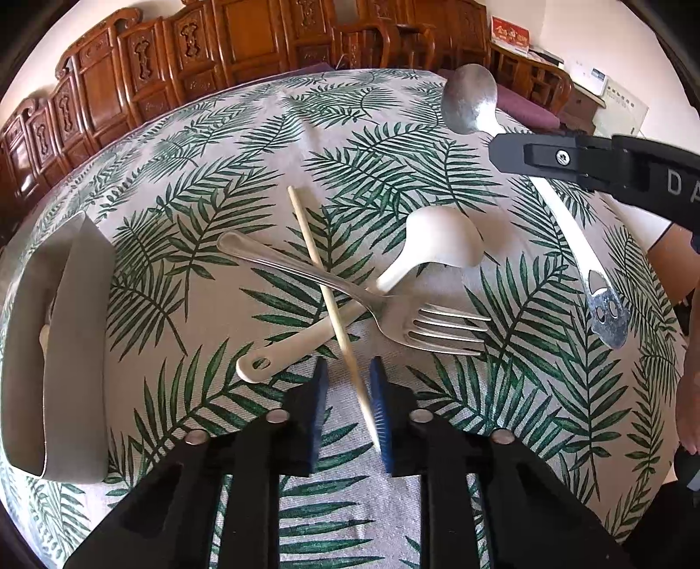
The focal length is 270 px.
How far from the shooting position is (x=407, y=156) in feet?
0.722

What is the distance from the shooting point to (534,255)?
0.167m

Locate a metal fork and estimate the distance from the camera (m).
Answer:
[394,307], 0.145 m

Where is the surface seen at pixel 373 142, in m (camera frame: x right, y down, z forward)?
(0.024, -0.156, 0.237)

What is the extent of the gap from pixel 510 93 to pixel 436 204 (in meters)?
1.131

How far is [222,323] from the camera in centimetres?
14.3

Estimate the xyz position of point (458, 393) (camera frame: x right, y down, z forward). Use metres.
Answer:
(0.055, 0.048, 0.123)

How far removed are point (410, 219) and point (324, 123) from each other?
19.8cm

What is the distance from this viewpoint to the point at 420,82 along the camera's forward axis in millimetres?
378

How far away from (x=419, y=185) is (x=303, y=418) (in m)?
0.192

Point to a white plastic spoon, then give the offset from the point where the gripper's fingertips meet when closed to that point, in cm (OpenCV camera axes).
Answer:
(438, 245), offset (5.0, -6.4, 1.5)

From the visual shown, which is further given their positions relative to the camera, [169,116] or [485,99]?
[169,116]

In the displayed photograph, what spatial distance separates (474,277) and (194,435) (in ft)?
0.543

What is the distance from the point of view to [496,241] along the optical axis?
0.172 metres

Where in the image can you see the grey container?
(75, 350)

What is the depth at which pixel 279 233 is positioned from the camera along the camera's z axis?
0.175 m

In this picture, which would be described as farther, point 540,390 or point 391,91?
point 391,91

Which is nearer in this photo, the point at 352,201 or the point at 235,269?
the point at 235,269

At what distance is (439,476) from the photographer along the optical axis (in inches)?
2.08

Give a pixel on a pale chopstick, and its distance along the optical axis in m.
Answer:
[336,319], 0.141 m

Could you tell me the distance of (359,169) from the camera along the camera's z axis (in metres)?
0.210
